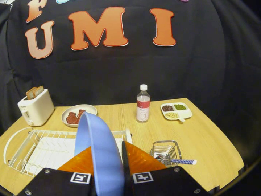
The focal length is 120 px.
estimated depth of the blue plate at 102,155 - 9.1 cm
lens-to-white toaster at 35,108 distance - 42.6 cm
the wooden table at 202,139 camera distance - 38.9 cm
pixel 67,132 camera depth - 35.6 cm
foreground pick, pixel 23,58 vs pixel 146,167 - Pixel 146,167
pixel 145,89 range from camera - 46.5 cm
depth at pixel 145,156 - 10.5 cm
